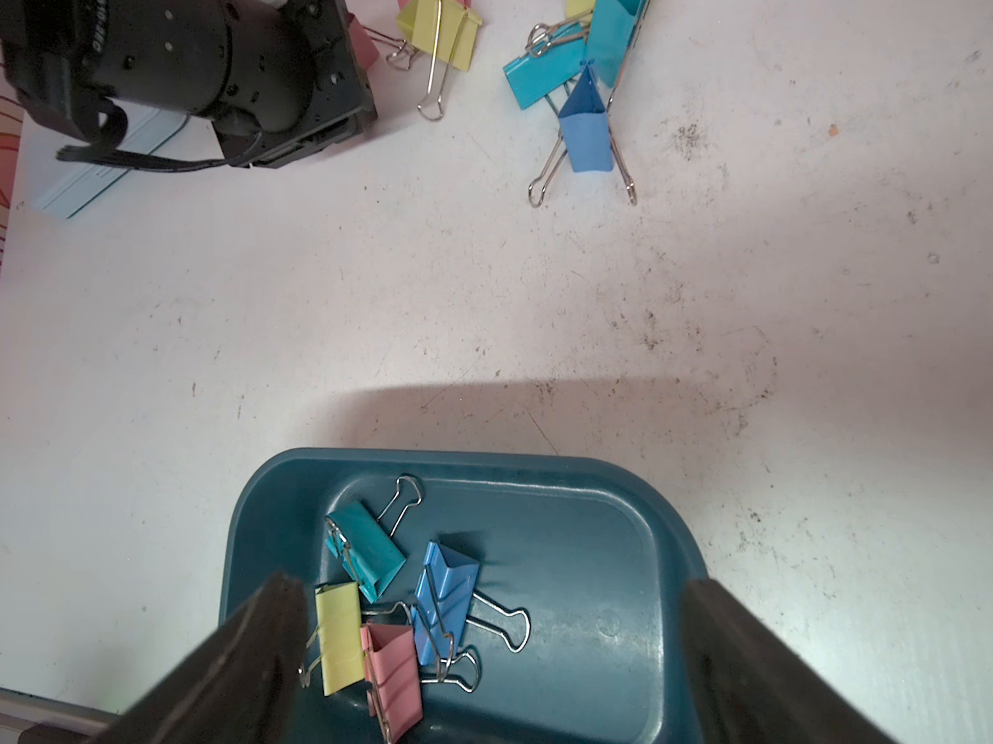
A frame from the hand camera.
The dark teal plastic storage tray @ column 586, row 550, relative to the gripper: left side or right side?
A) left
B) right
-> B
Is the tool tip left of the pink clip @ column 390, row 657?
A) No
B) Yes
-> A
how far left or right do the fingers have to go to be in line with the yellow clip @ column 416, row 19
A) left by 2.3 inches
B) right by 2.3 inches
-> A
Along the tool's pointing axis, how far past the tip is the blue clip @ column 582, row 115?
A) 3.7 inches
B) 7.8 inches
-> B
For the gripper to line up with the blue clip @ column 582, row 115, what vertical move in the gripper's frame is needed?
A) up by 3.8 inches
B) down by 3.8 inches
-> A
